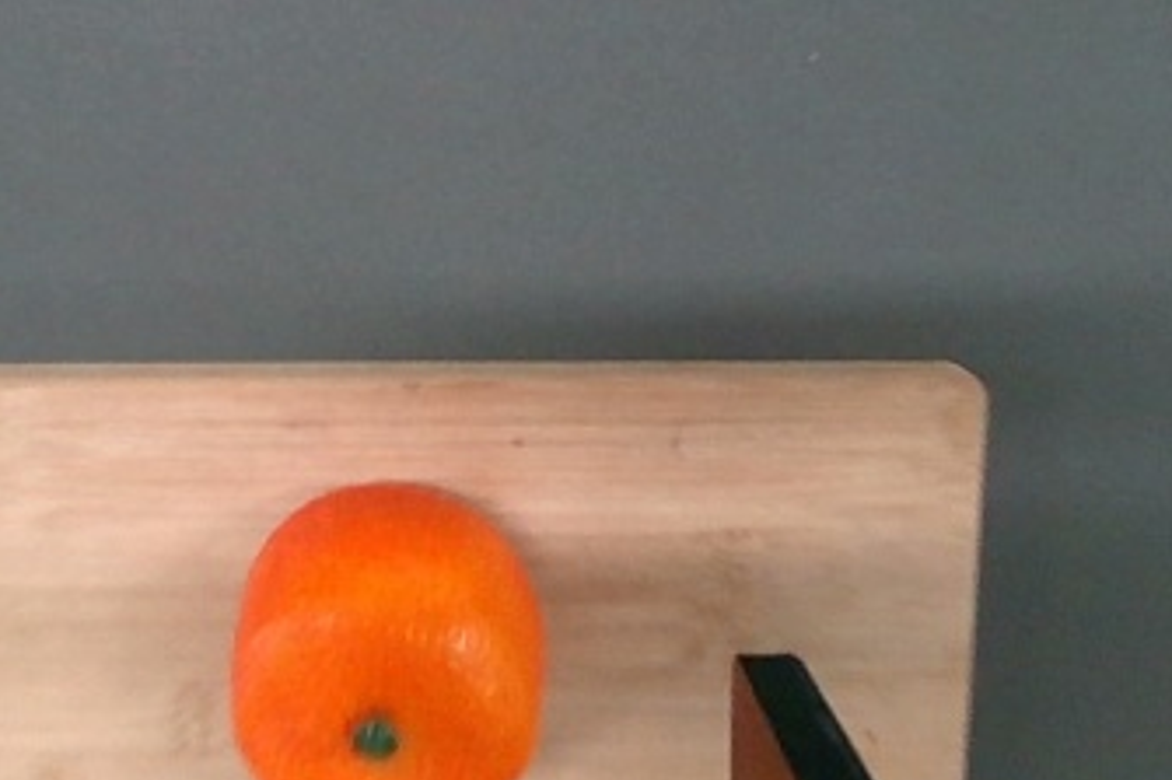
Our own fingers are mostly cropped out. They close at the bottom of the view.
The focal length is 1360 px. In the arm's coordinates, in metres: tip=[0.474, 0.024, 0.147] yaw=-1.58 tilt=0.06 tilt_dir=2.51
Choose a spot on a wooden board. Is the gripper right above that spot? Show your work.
Wooden board: pixel (1, 498)
Where the gripper would land: (405, 422)
Offset right in the image ≈ -0.093 m
Offset up in the image ≈ -0.018 m
Image right, in the arm's axes = (cos(yaw), sin(yaw)) = (cos(-1.58), sin(-1.58)) = (-0.009, -1.000)
Image up, in the arm's axes = (-sin(yaw), cos(yaw)) = (1.000, -0.009)
Move = offset right * image right + offset up * image up = -0.093 * (-0.009, -1.000) + (-0.018) * (1.000, -0.009) = (-0.017, 0.093) m
Goal = tip + move = (0.474, 0.024) + (-0.017, 0.093) = (0.457, 0.117) m
Length of the move = sqrt((-0.017)^2 + 0.093^2) = 0.095 m
Lined up (within 0.02 m)? 0.095 >= 0.02, so no
